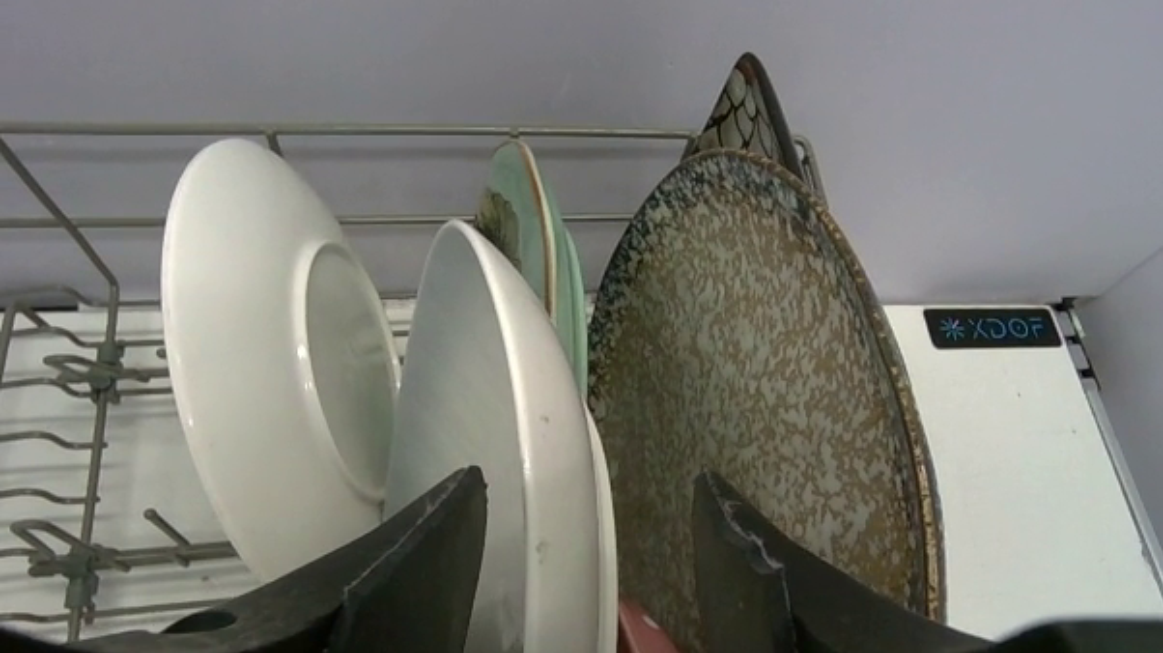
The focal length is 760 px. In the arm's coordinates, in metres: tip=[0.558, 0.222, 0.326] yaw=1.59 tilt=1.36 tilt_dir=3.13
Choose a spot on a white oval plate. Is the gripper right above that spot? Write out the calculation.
White oval plate: at (281, 346)
Spot straight below the gripper: (581, 507)
Offset right in the picture: about -0.099 m
Offset up in the picture: about 0.084 m
Picture right, in the arm's axes = (cos(yaw), sin(yaw)) = (cos(1.59), sin(1.59)) = (-0.019, 1.000)
Picture up, in the arm's axes = (-sin(yaw), cos(yaw)) = (-1.000, -0.019)
Move = offset right * picture right + offset up * picture up = -0.099 * (-0.019, 1.000) + 0.084 * (-1.000, -0.019) = (-0.082, -0.101) m
Goal = tip + move = (0.558, 0.222) + (-0.082, -0.101) = (0.476, 0.121) m
Length of the move = sqrt((-0.082)^2 + (-0.101)^2) = 0.130 m
Lined up (within 0.02 m)? 0.130 >= 0.02, so no
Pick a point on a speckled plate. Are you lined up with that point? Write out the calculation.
Speckled plate: at (748, 364)
Spot straight below the gripper: (581, 507)
Offset right in the picture: about 0.060 m
Offset up in the picture: about 0.075 m
Picture right, in the arm's axes = (cos(yaw), sin(yaw)) = (cos(1.59), sin(1.59)) = (-0.019, 1.000)
Picture up, in the arm's axes = (-sin(yaw), cos(yaw)) = (-1.000, -0.019)
Move = offset right * picture right + offset up * picture up = 0.060 * (-0.019, 1.000) + 0.075 * (-1.000, -0.019) = (-0.076, 0.059) m
Goal = tip + move = (0.558, 0.222) + (-0.076, 0.059) = (0.482, 0.281) m
Length of the move = sqrt((-0.076)^2 + 0.059^2) = 0.096 m
Lined up (within 0.02 m)? 0.096 >= 0.02, so no
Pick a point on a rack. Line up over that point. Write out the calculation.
Rack: at (105, 369)
Spot straight below the gripper: (581, 507)
Offset right in the picture: about -0.239 m
Offset up in the picture: about 0.145 m
Picture right, in the arm's axes = (cos(yaw), sin(yaw)) = (cos(1.59), sin(1.59)) = (-0.019, 1.000)
Picture up, in the arm's axes = (-sin(yaw), cos(yaw)) = (-1.000, -0.019)
Move = offset right * picture right + offset up * picture up = -0.239 * (-0.019, 1.000) + 0.145 * (-1.000, -0.019) = (-0.140, -0.242) m
Goal = tip + move = (0.558, 0.222) + (-0.140, -0.242) = (0.418, -0.020) m
Length of the move = sqrt((-0.140)^2 + (-0.242)^2) = 0.280 m
Lined up before moving (within 0.02 m)? 0.280 >= 0.02, so no
